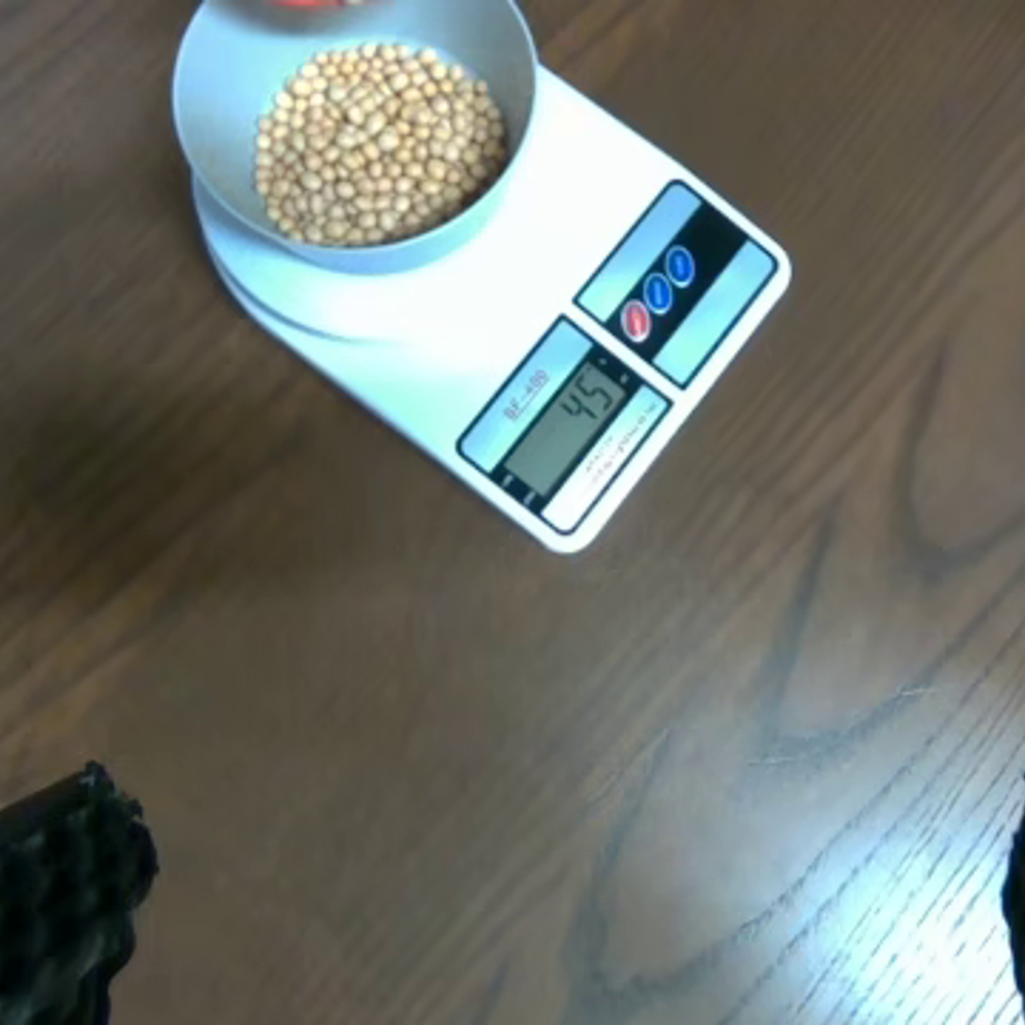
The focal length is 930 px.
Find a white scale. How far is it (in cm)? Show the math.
Position in the image: (536, 354)
Edges: (365, 403), (596, 106)
Span in the image = sqrt((596 - 365)^2 + (403 - 106)^2) = 376 px
Real span ≈ 15.2 cm
Distance from the camera = focal length * real span / span in the image = 930 * 15.2 / 376 = 37.6 cm
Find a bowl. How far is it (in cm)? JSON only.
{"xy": [232, 83], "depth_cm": 32.2}
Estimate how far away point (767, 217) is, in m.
0.392
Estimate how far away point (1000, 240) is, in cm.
39.5
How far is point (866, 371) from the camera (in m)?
0.382
